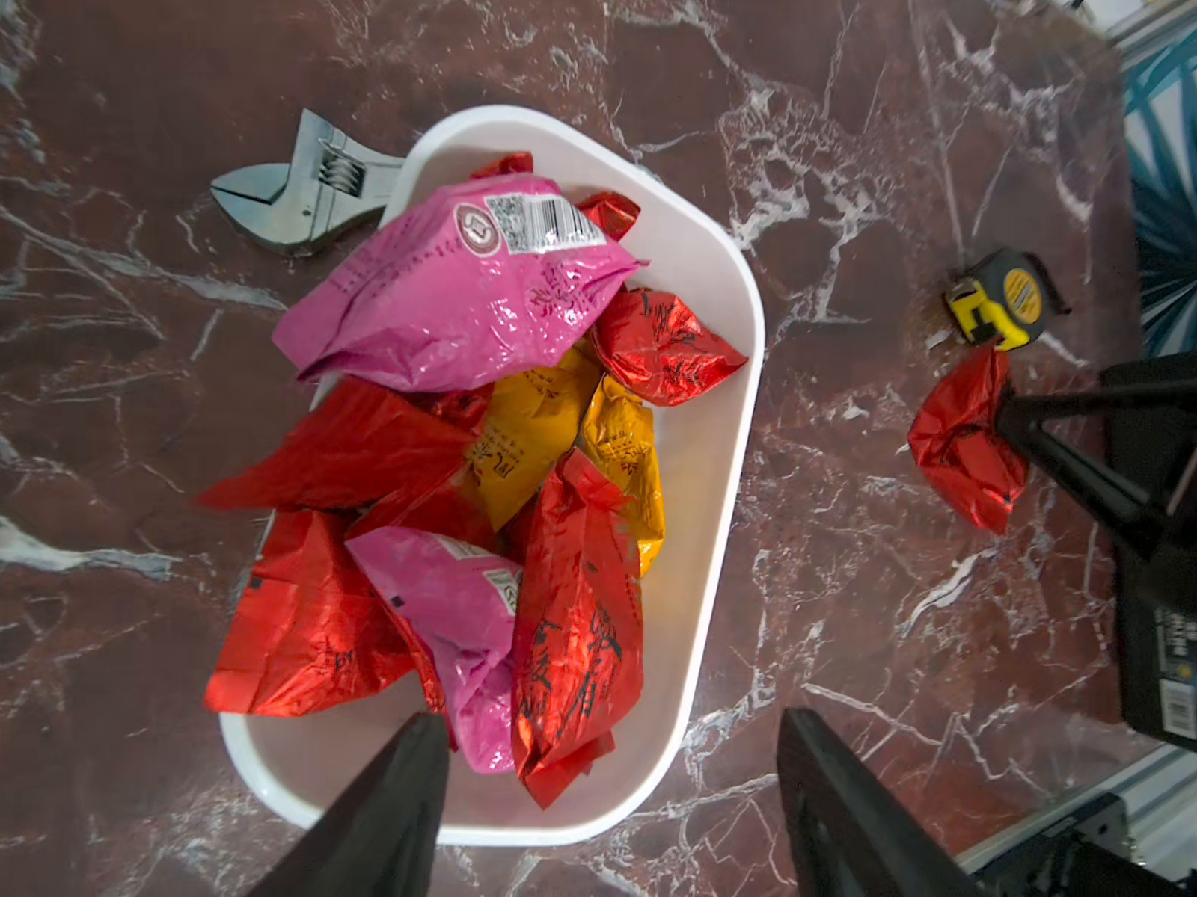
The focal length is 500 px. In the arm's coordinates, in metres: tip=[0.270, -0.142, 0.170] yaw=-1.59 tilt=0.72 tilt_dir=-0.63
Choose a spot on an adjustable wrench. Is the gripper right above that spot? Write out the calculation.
Adjustable wrench: at (306, 195)
Where the gripper would land: (524, 652)
Offset right in the image: about -0.068 m
Offset up in the image: about 0.157 m
Image right, in the arm's axes = (cos(yaw), sin(yaw)) = (cos(-1.59), sin(-1.59)) = (-0.019, -1.000)
Image up, in the arm's axes = (-sin(yaw), cos(yaw)) = (1.000, -0.019)
Move = offset right * image right + offset up * image up = -0.068 * (-0.019, -1.000) + 0.157 * (1.000, -0.019) = (0.158, 0.065) m
Target = tip + move = (0.270, -0.142) + (0.158, 0.065) = (0.428, -0.077) m
Length of the move = sqrt(0.158^2 + 0.065^2) = 0.171 m
Lined up (within 0.02 m)? 0.171 >= 0.02, so no
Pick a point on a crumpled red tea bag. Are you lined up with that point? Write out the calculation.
Crumpled red tea bag: at (960, 442)
Where the gripper would land: (524, 652)
Offset right in the image: about 0.205 m
Offset up in the image: about 0.065 m
Image right, in the arm's axes = (cos(yaw), sin(yaw)) = (cos(-1.59), sin(-1.59)) = (-0.019, -1.000)
Image up, in the arm's axes = (-sin(yaw), cos(yaw)) = (1.000, -0.019)
Move = offset right * image right + offset up * image up = 0.205 * (-0.019, -1.000) + 0.065 * (1.000, -0.019) = (0.061, -0.206) m
Target = tip + move = (0.270, -0.142) + (0.061, -0.206) = (0.331, -0.348) m
Length of the move = sqrt(0.061^2 + (-0.206)^2) = 0.215 m
Lined up (within 0.02 m)? 0.215 >= 0.02, so no
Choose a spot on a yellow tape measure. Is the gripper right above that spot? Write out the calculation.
Yellow tape measure: at (1002, 299)
Where the gripper would land: (524, 652)
Offset right in the image: about 0.385 m
Offset up in the image: about 0.181 m
Image right, in the arm's axes = (cos(yaw), sin(yaw)) = (cos(-1.59), sin(-1.59)) = (-0.019, -1.000)
Image up, in the arm's axes = (-sin(yaw), cos(yaw)) = (1.000, -0.019)
Move = offset right * image right + offset up * image up = 0.385 * (-0.019, -1.000) + 0.181 * (1.000, -0.019) = (0.174, -0.388) m
Target = tip + move = (0.270, -0.142) + (0.174, -0.388) = (0.444, -0.530) m
Length of the move = sqrt(0.174^2 + (-0.388)^2) = 0.425 m
Lined up (within 0.02 m)? 0.425 >= 0.02, so no
